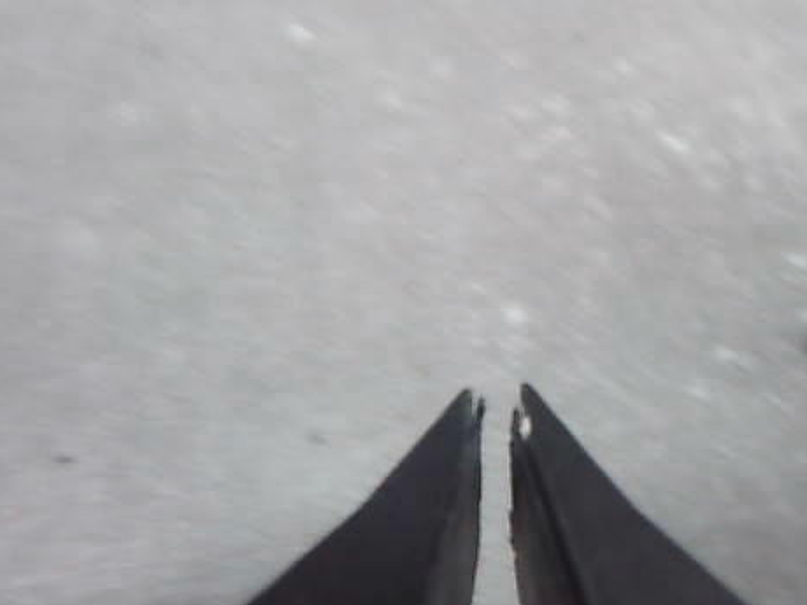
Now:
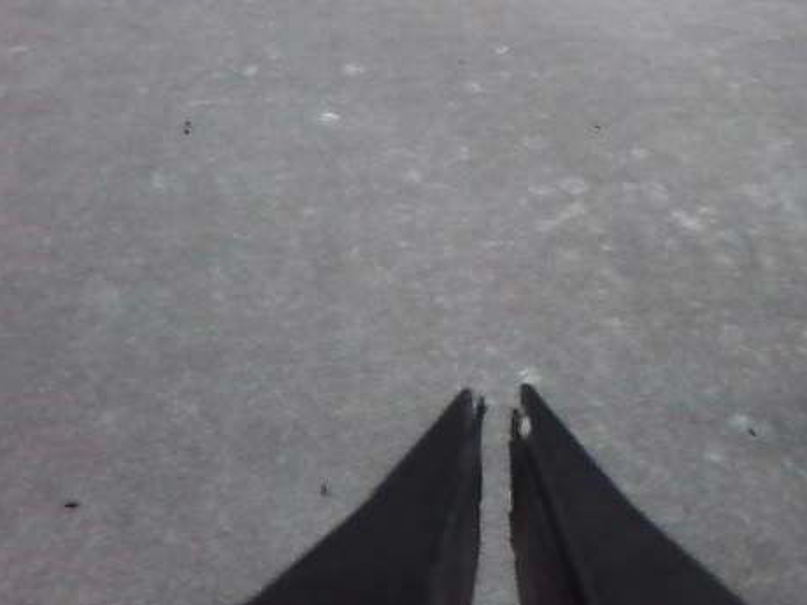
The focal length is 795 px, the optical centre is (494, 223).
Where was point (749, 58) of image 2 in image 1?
out of view
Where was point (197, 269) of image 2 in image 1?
[174, 207]
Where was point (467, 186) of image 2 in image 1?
[449, 109]
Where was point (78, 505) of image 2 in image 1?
[72, 460]
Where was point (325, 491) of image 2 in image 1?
[315, 438]
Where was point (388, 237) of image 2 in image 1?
[369, 168]
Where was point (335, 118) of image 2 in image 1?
[308, 35]
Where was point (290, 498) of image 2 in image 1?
[282, 447]
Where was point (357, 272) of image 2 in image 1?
[338, 207]
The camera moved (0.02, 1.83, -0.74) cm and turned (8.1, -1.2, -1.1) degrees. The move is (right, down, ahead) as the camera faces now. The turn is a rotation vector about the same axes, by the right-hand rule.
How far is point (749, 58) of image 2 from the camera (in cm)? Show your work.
In image 1: out of view, so can't triangulate
Depth ≈ 61.4 cm
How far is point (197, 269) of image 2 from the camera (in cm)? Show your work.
In image 1: (174, 207)
Lens distortion: small
Without the rotation = (174, 207) rotated by (-8.1, 1.2, 1.1) degrees = (190, 314)
Shift in y = 314 − 269 = 45 px
Pixels from centre = 314 − 223 = 91 px
Depth = (focal length × move down − pixels from centre × move ahead) ÷ shift = (795 × 1.83 − 91 × (-0.74)) ÷ 45 = (1454.85 − (-67.34)) ÷ 45 = 1522.19 ÷ 45 = 33.8 cm
